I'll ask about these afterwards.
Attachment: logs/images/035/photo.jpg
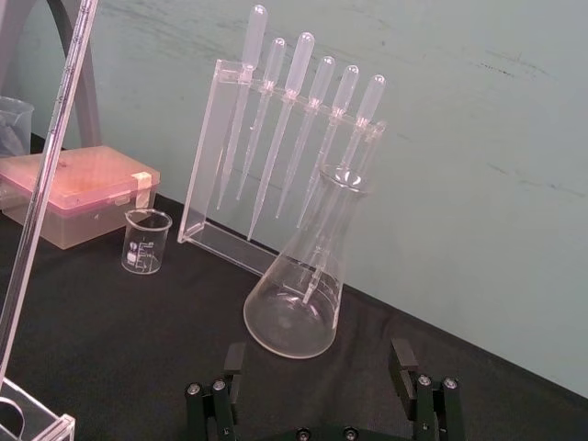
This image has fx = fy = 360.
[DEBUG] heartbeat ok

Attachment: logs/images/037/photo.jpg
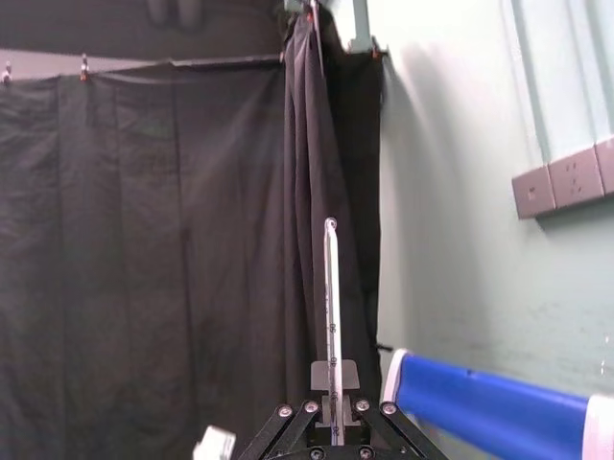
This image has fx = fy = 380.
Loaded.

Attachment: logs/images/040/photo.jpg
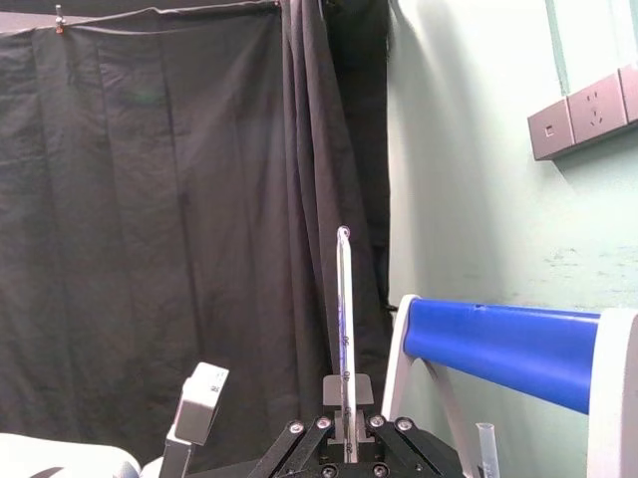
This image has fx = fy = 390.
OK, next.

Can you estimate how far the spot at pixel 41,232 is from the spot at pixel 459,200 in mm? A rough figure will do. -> 1204 millimetres
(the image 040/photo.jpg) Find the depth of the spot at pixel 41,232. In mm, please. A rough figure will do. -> 1159 millimetres
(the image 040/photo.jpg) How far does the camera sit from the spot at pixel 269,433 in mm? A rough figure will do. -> 1154 millimetres
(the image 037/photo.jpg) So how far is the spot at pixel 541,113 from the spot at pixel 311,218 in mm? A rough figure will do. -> 569 millimetres
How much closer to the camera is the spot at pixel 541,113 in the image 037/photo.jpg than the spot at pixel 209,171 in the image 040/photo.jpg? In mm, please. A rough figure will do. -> 458 millimetres
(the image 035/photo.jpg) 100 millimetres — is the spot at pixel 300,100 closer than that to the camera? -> no
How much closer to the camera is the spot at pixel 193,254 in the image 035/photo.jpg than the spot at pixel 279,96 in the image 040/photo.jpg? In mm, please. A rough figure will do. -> 862 millimetres
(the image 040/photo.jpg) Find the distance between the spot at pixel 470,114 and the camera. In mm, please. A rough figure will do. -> 947 millimetres
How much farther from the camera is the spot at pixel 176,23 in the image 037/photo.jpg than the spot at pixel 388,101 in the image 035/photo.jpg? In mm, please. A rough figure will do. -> 2164 millimetres
